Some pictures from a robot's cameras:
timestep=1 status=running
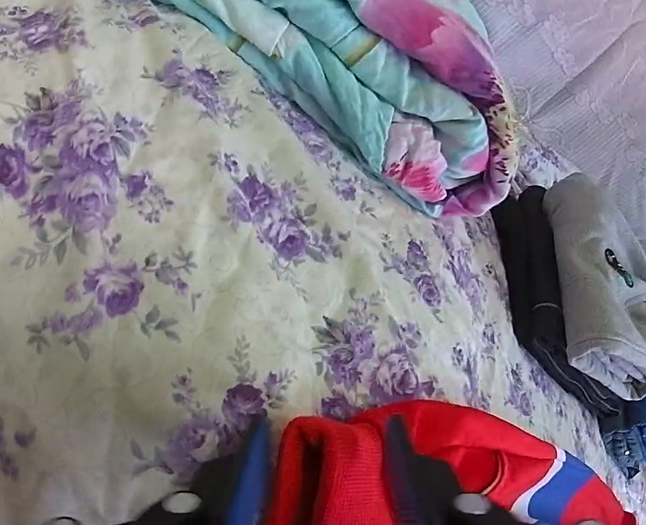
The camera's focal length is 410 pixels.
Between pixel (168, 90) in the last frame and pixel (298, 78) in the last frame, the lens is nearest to pixel (168, 90) in the last frame.
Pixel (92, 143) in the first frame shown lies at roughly 13.1 cm from the camera.
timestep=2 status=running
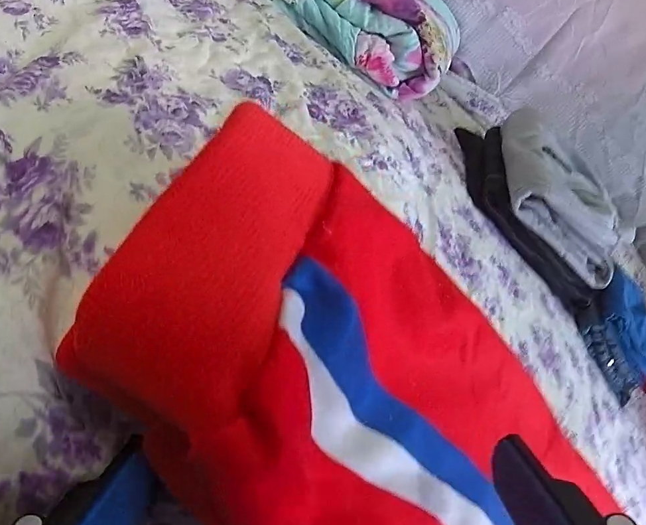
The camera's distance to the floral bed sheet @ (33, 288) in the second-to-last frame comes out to 9.5 cm.
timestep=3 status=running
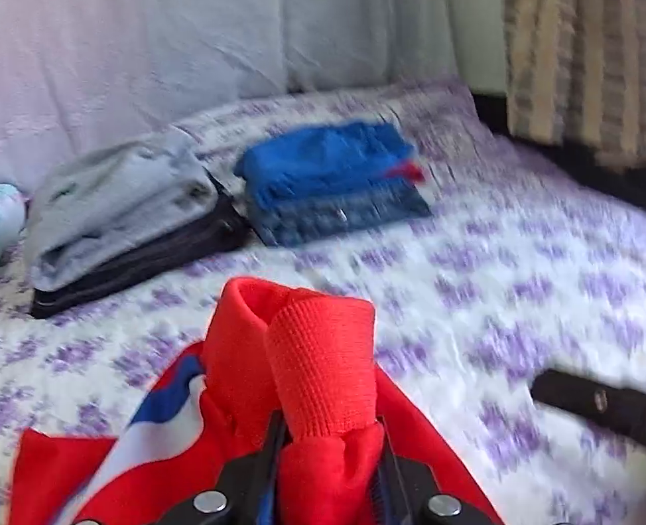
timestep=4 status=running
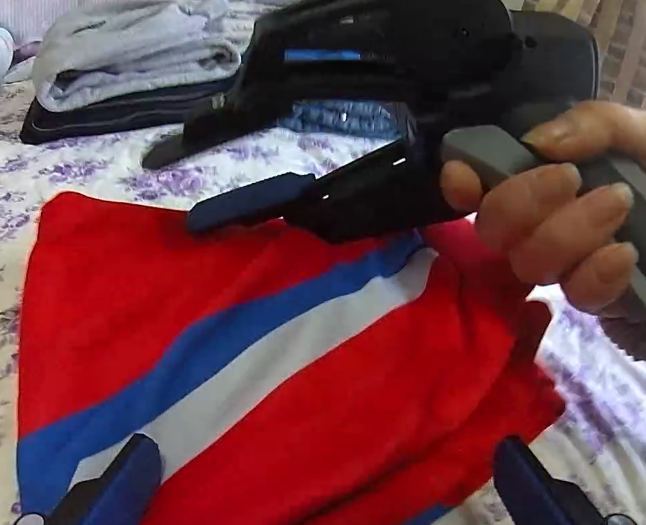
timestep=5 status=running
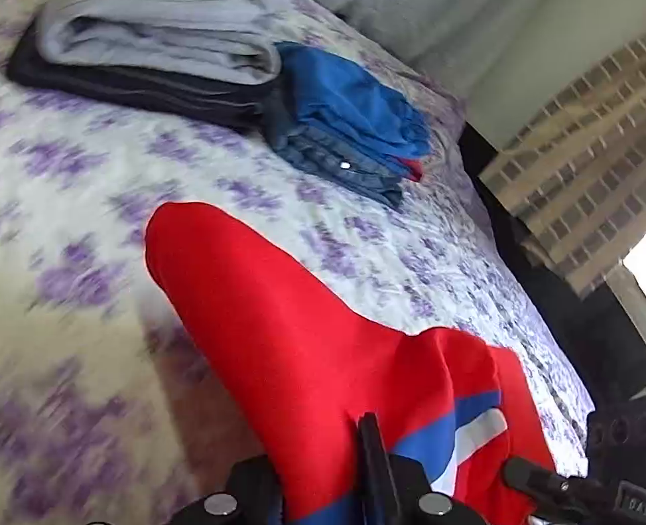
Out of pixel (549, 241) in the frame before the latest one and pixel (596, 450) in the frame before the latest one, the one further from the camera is pixel (596, 450) in the frame before the latest one.
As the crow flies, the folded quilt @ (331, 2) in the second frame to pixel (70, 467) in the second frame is 46.3 cm.
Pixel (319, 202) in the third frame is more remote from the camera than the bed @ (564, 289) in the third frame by 13.5 cm.
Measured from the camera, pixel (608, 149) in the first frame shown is 57.5 cm away.
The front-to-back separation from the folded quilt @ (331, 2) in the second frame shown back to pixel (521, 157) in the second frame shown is 6.5 cm.
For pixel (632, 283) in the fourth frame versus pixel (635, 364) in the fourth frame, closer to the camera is pixel (632, 283) in the fourth frame.
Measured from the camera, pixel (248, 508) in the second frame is 7.8 cm away.
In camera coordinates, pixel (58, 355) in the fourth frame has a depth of 12.5 cm.
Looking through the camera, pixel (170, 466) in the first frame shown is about 9.7 cm away.
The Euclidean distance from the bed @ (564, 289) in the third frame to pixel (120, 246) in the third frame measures 45.9 cm.
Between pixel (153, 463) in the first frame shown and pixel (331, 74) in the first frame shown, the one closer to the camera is pixel (153, 463) in the first frame shown.
